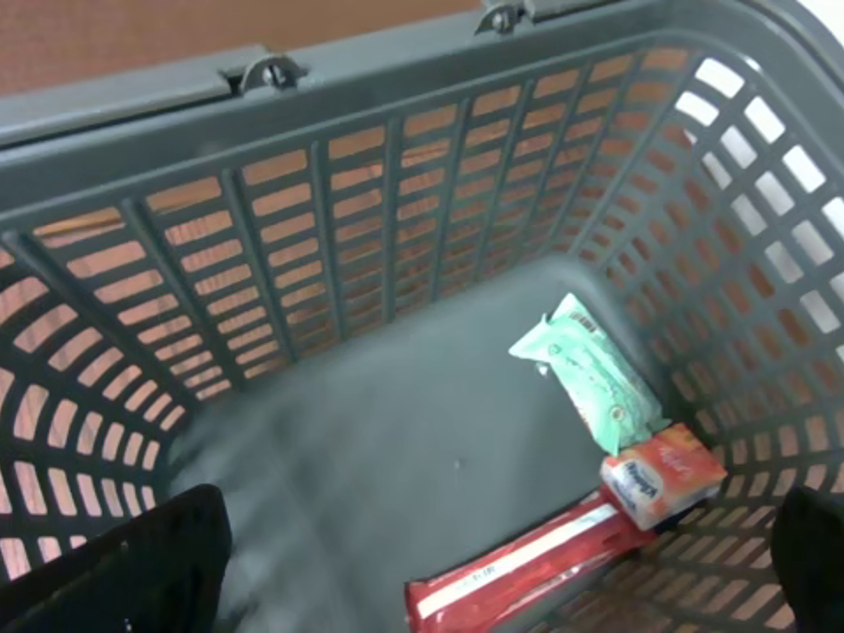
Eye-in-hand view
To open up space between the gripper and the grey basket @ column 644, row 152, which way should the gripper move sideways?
Left.
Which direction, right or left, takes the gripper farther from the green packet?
Left.
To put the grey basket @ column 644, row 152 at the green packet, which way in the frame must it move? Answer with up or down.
Down.
